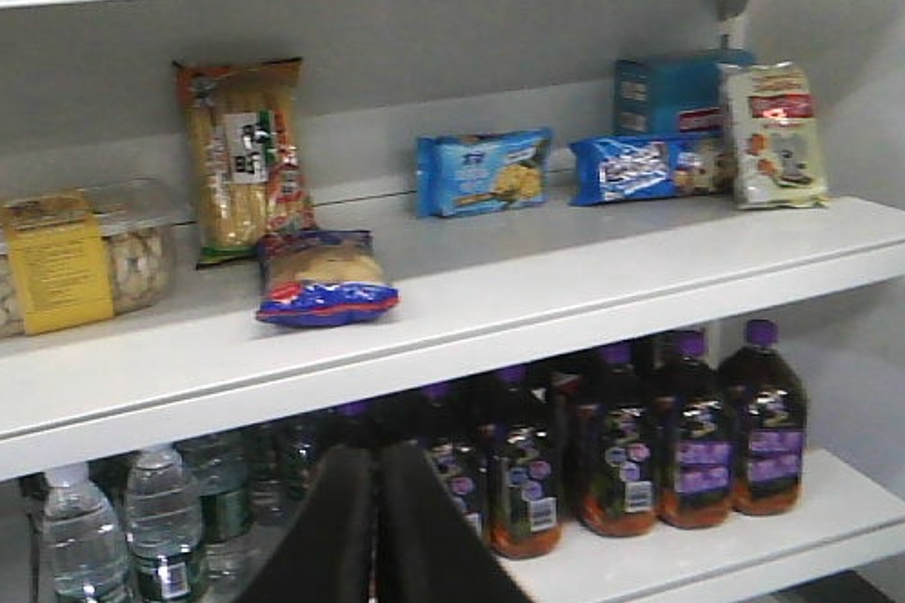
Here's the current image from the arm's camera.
Could you tell me whether the yellow label seen at [57, 249] would fit into a gap 40 mm wide? True or false?
Answer: false
Tell me how far into the scene the yellow label seen at [57, 249] sits, measured from the camera.
Answer: around 732 mm
